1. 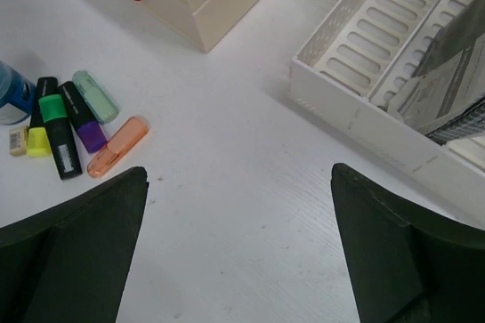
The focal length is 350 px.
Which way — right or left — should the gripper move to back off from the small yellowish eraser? right
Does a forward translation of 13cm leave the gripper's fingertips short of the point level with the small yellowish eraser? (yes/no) yes
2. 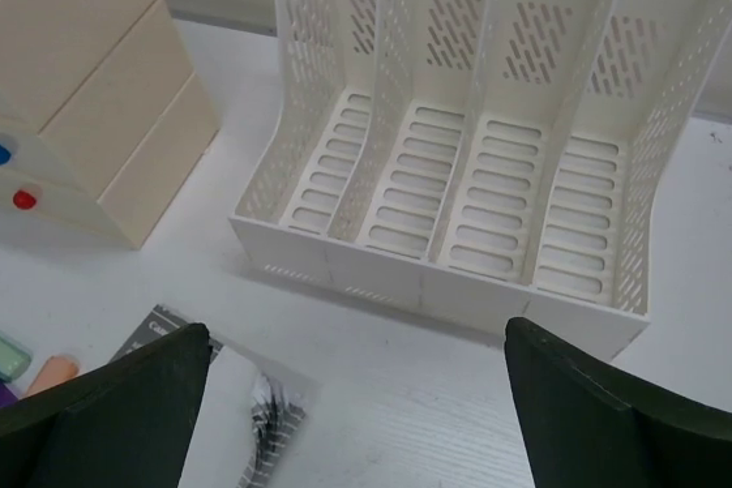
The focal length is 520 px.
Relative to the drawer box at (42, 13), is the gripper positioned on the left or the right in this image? right
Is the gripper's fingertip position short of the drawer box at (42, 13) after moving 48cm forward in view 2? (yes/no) no
